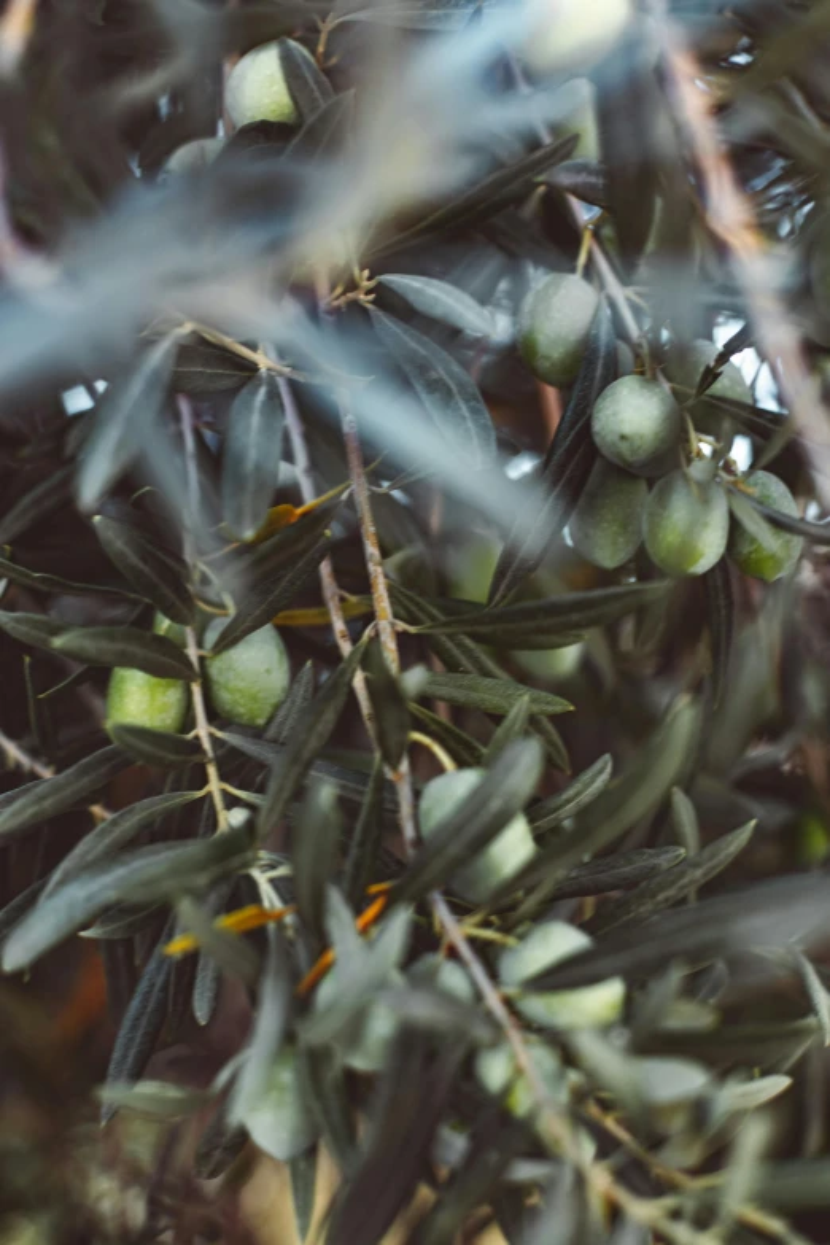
What depth would a depth sensor at the camera report for the surface at (x=635, y=167), in metres? Leave out the unit.
Answer:
0.301
What's the distance to the out-of-focus leaf at (x=560, y=466) from the camera position, in metres? Leave out the unit.
Answer:
0.313
How far does the narrow green leaf at (x=307, y=741) lie from the point of view of this shot, in metres? Leave out the unit.
Answer:
0.264
distance from camera to the olive cluster at (x=655, y=452), in metres? Leave out the unit.
Answer:
0.299
